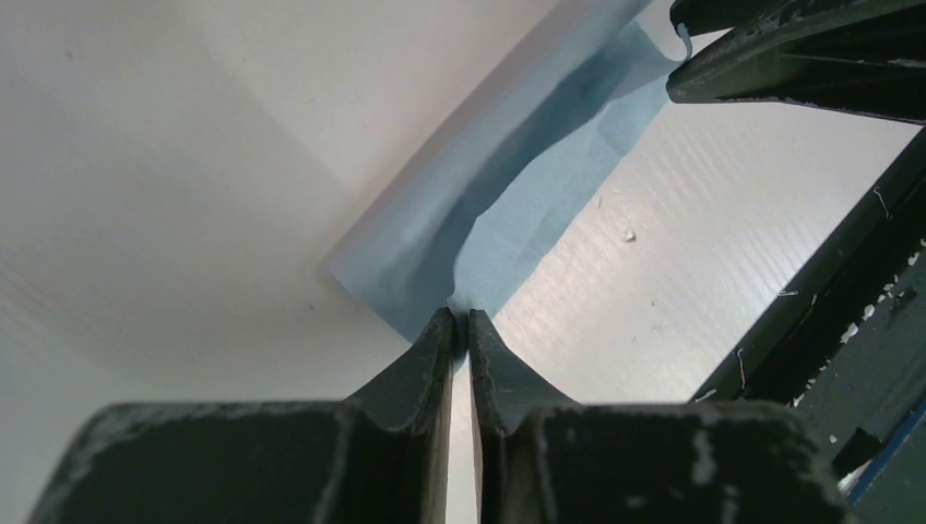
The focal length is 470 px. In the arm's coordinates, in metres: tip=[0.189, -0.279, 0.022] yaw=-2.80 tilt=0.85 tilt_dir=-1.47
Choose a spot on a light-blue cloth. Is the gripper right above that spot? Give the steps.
Light-blue cloth: pixel (454, 245)
Where the gripper would land: (450, 313)
Gap right in the image ≈ 0.001 m
Gap up in the image ≈ 0.024 m
Image right, in the arm's axes = (cos(yaw), sin(yaw)) = (cos(-2.80), sin(-2.80)) = (-0.942, -0.335)
Image up, in the arm's axes = (-sin(yaw), cos(yaw)) = (0.335, -0.942)
Move = gap right × image right + gap up × image up = 0.001 × (-0.942, -0.335) + 0.024 × (0.335, -0.942) = (0.007, -0.023) m
New position = tip + move = (0.189, -0.279) + (0.007, -0.023) = (0.196, -0.302) m
Distance to move = √(0.007² + (-0.023)²) = 0.024 m
Lined up (within 0.02 m)? 0.024 ≥ 0.02, so no
